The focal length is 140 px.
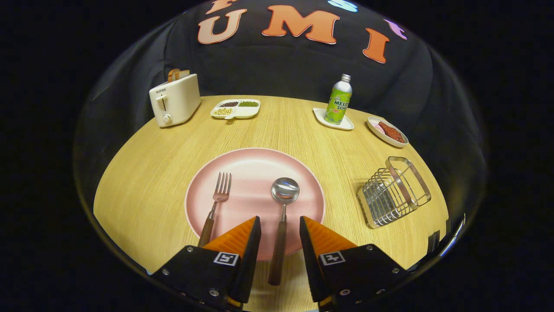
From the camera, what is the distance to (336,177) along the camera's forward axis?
10.22 inches

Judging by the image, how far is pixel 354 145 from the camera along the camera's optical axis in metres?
0.353

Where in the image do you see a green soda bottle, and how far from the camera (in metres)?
(339, 101), 0.355 metres

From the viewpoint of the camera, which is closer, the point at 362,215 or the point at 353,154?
the point at 362,215

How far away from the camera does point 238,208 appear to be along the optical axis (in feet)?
0.613

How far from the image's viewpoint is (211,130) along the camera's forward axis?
339mm

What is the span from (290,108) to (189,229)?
1.646ft

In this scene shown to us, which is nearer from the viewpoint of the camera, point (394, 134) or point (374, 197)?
point (374, 197)

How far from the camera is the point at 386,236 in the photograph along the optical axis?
0.157 metres

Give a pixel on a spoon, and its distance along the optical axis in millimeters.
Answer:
[285,195], 200 millimeters

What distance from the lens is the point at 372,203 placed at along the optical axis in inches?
7.44

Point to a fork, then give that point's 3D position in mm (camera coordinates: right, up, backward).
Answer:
(221, 194), at (-89, -56, -197)

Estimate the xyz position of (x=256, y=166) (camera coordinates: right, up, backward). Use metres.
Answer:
(-0.042, -0.009, -0.250)

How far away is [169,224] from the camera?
14.4cm

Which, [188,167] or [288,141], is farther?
[288,141]

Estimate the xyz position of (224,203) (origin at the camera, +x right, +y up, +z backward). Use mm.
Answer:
(-82, -71, -189)

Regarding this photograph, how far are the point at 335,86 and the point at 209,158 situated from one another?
0.400 meters

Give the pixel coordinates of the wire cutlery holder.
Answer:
[394,193]

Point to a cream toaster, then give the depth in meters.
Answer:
(174, 101), 0.280 meters

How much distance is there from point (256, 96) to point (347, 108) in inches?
17.17

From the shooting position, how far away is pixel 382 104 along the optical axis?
623 mm

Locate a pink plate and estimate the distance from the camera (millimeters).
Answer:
[255, 162], 255 millimeters

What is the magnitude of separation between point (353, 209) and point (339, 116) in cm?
32.4
